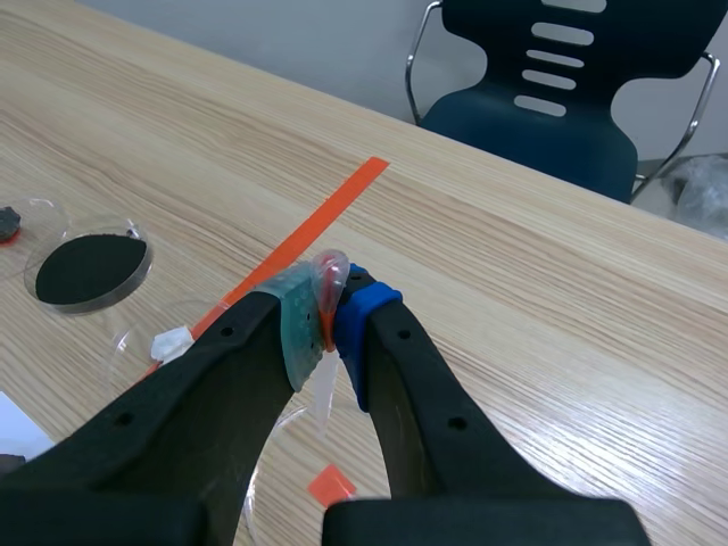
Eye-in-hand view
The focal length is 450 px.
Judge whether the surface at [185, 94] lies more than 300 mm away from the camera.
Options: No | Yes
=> Yes
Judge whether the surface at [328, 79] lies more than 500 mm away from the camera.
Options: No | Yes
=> Yes
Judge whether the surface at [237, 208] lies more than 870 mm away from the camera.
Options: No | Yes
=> No
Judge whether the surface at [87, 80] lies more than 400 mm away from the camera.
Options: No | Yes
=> Yes
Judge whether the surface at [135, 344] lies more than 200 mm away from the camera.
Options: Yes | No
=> Yes
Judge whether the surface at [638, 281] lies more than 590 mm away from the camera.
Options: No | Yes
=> No
